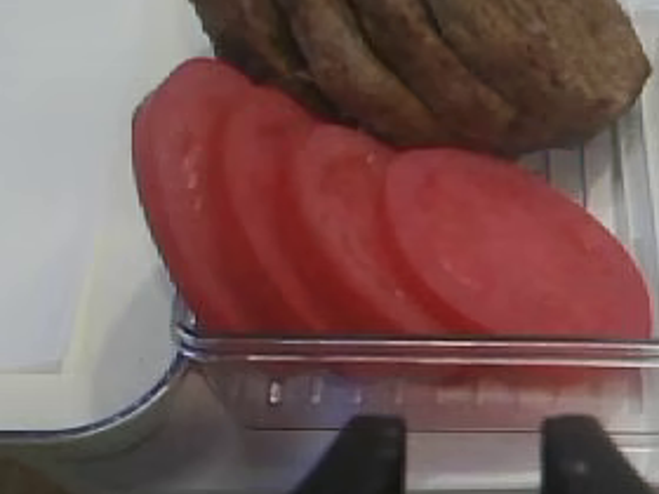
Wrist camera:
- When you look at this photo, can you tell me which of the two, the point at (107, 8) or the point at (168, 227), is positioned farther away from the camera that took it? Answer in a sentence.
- Between the point at (107, 8) and the point at (168, 227), the more distant from the lens is the point at (107, 8).
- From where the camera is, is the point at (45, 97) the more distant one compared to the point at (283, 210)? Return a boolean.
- true
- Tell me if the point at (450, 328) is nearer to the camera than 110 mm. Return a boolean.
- false
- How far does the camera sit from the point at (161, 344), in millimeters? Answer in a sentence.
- Seen from the camera, the point at (161, 344) lies at a depth of 326 mm.
